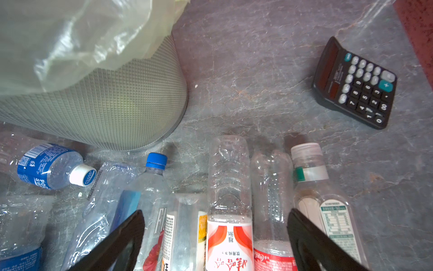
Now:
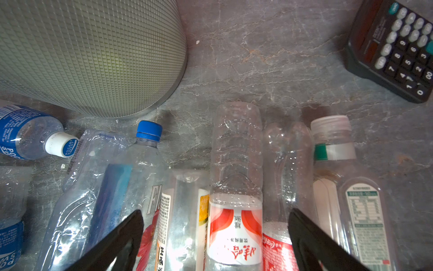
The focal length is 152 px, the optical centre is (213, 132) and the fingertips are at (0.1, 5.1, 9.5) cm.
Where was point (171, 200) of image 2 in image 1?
[174, 220]
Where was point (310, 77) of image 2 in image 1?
[289, 111]
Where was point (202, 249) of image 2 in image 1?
[202, 265]
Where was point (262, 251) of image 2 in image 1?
[254, 265]
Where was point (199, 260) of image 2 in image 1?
out of view
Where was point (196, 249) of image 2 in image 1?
[196, 265]
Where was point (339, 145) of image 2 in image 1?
[315, 167]
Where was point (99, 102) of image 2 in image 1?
[117, 139]
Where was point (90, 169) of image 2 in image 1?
[107, 195]
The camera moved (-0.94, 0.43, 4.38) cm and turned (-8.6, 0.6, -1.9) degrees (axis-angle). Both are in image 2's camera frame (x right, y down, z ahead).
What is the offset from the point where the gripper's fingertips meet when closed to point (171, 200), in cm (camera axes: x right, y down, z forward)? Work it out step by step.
Same point in image 1: (174, 220)
Lens distortion: small
Corrected for the turn = (174, 220) rotated by (8.6, -0.6, 1.9) degrees = (173, 191)
Disparity in y = 191 − 200 = -9 px, too small to triangulate
Estimated depth ≈ 17.0 cm
Right of the camera ≈ -4.7 cm
Down from the camera ≈ 7.0 cm
From the fingertips = (right, down, depth) − fingertips = (-4.7, 7.0, 17.0) − (0.1, 5.1, 9.5) = (-4.8, 1.9, 7.5) cm
Between the fingers? no
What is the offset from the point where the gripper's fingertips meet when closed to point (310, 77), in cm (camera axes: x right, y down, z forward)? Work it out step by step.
Same point in image 1: (289, 111)
Lens distortion: small
Corrected for the turn = (289, 111) rotated by (8.6, -0.6, 1.9) degrees = (290, 90)
Disparity in x = 290 − 310 = -20 px
Pixels from centre = 290 − 213 = 77 px
Depth = (focal length × move right − pixels from centre × move ahead) ÷ disparity = (152 × (-0.94) − 77 × 4.38) ÷ (-20) = (-142.88 − 337.26) ÷ (-20) = -480.14 ÷ (-20) = 24.0 cm
Right of the camera ≈ 15.3 cm
Down from the camera ≈ -8.2 cm
From the fingertips = (right, down, depth) − fingertips = (15.3, -8.2, 24.0) − (0.1, 5.1, 9.5) = (15.2, -13.3, 14.5) cm
Between the fingers? no
